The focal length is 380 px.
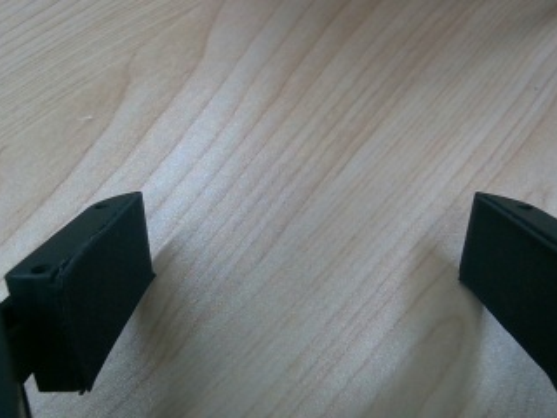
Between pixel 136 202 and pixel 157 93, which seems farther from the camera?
pixel 157 93

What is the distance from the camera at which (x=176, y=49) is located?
0.461 ft

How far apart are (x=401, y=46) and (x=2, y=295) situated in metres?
0.155

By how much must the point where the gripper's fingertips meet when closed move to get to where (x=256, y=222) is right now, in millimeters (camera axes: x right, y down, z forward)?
(-15, -4, 0)

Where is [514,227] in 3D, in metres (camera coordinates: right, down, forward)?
(0.050, 0.004, 0.080)

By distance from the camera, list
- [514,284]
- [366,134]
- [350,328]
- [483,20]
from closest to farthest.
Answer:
[514,284]
[350,328]
[366,134]
[483,20]

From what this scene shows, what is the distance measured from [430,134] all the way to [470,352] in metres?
0.068

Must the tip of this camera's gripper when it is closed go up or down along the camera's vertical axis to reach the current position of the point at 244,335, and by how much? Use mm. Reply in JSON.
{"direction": "down", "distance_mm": 26}

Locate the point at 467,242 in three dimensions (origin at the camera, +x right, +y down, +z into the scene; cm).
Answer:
(4.7, 0.9, 9.5)

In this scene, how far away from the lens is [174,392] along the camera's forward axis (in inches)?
3.78

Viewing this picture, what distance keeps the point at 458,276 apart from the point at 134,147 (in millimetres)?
108

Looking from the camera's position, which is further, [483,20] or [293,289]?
[483,20]

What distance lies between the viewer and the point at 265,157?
123 mm

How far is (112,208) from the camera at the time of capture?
80 millimetres

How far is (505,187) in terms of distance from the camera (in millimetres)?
119

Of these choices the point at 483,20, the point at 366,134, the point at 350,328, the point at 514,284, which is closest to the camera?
the point at 514,284

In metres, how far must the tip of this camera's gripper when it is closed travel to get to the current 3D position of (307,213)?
0.006

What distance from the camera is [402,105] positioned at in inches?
5.18

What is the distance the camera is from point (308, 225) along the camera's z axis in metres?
0.113

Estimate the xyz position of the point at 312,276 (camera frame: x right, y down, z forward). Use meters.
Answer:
(0.010, 0.019, 0.107)

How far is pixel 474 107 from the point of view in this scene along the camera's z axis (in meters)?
0.132

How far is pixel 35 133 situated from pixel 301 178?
9.1 centimetres

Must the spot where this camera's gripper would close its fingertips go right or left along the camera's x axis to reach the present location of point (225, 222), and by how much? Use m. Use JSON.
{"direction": "left", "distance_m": 0.025}

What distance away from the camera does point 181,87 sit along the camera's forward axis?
0.438ft

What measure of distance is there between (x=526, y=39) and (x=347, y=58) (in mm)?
70

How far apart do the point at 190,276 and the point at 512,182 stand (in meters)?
0.104

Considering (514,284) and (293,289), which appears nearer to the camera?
(514,284)
